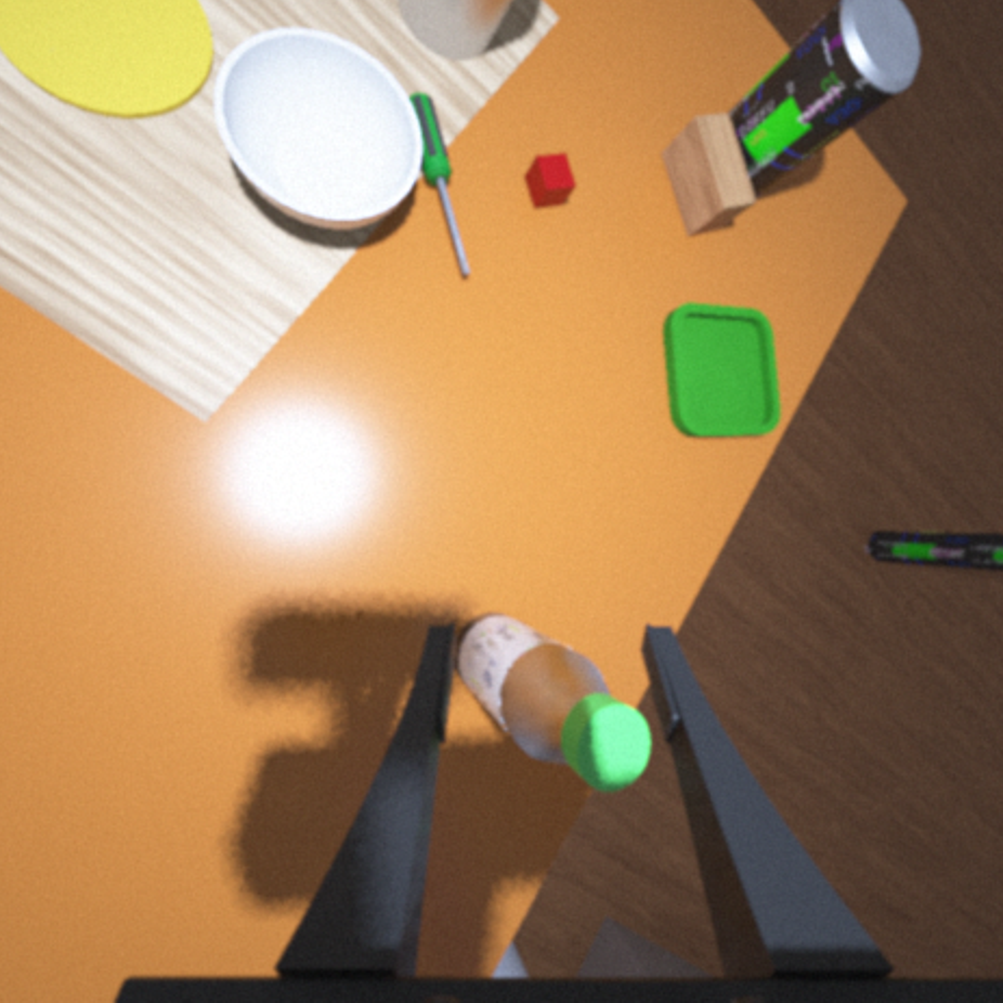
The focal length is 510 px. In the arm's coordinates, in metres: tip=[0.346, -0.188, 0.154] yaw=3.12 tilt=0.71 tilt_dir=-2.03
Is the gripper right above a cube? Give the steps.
Cube: at (549, 180)
Going straight down, the gripper lands at: (413, 566)
Error right in the picture ≈ 0.078 m
Error up in the picture ≈ 0.249 m
Picture right, in the arm's axes = (cos(yaw), sin(yaw)) = (cos(3.12), sin(3.12)) = (-1.000, 0.022)
Picture up, in the arm's axes = (-sin(yaw), cos(yaw)) = (-0.022, -1.000)
Move = error right × picture right + error up × picture up = 0.078 × (-1.000, 0.022) + 0.249 × (-0.022, -1.000) = (-0.083, -0.247) m
Target = tip + move = (0.346, -0.188) + (-0.083, -0.247) = (0.263, -0.435) m
Distance to move = √((-0.083)² + (-0.247)²) = 0.261 m
Lined up (within 0.02 m)? 0.261 ≥ 0.02, so no
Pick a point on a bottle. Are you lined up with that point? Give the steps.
Bottle: at (551, 700)
Going straight down, the gripper lands at: (413, 566)
Error right in the picture ≈ 0.035 m
Error up in the picture ≈ -0.043 m
Picture right, in the arm's axes = (cos(yaw), sin(yaw)) = (cos(3.12), sin(3.12)) = (-1.000, 0.022)
Picture up, in the arm's axes = (-sin(yaw), cos(yaw)) = (-0.022, -1.000)
Move = error right × picture right + error up × picture up = 0.035 × (-1.000, 0.022) + (-0.043) × (-0.022, -1.000) = (-0.034, 0.044) m
Target = tip + move = (0.346, -0.188) + (-0.034, 0.044) = (0.312, -0.144) m
Distance to move = √((-0.034)² + 0.044²) = 0.056 m
Lined up (within 0.02 m)? 0.056 ≥ 0.02, so no
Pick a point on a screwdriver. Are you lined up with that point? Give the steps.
Screwdriver: at (436, 161)
Going straight down, the gripper lands at: (413, 566)
Error right in the picture ≈ 0.005 m
Error up in the picture ≈ 0.245 m
Picture right, in the arm's axes = (cos(yaw), sin(yaw)) = (cos(3.12), sin(3.12)) = (-1.000, 0.022)
Picture up, in the arm's axes = (-sin(yaw), cos(yaw)) = (-0.022, -1.000)
Move = error right × picture right + error up × picture up = 0.005 × (-1.000, 0.022) + 0.245 × (-0.022, -1.000) = (-0.010, -0.245) m
Target = tip + move = (0.346, -0.188) + (-0.010, -0.245) = (0.336, -0.433) m
Distance to move = √((-0.010)² + (-0.245)²) = 0.245 m
Lined up (within 0.02 m)? 0.245 ≥ 0.02, so no
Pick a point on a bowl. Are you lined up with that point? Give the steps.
Bowl: at (317, 126)
Going straight down, the gripper lands at: (413, 566)
Error right in the picture ≈ -0.064 m
Error up in the picture ≈ 0.258 m
Picture right, in the arm's axes = (cos(yaw), sin(yaw)) = (cos(3.12), sin(3.12)) = (-1.000, 0.022)
Picture up, in the arm's axes = (-sin(yaw), cos(yaw)) = (-0.022, -1.000)
Move = error right × picture right + error up × picture up = -0.064 × (-1.000, 0.022) + 0.258 × (-0.022, -1.000) = (0.058, -0.259) m
Target = tip + move = (0.346, -0.188) + (0.058, -0.259) = (0.404, -0.447) m
Distance to move = √(0.058² + (-0.259)²) = 0.265 m
Lined up (within 0.02 m)? 0.265 ≥ 0.02, so no
